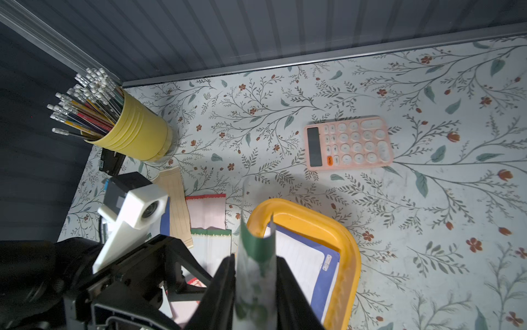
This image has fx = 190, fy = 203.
Hey, can you tell me if the pink calculator is narrower than 10 cm? (yes/no)

Yes

In the image, going from the pink calculator to the yellow tray @ (304, 221), is the direction up or down?

down

which way should the pink calculator move sideways to be horizontally centered in the image? one word please.

left

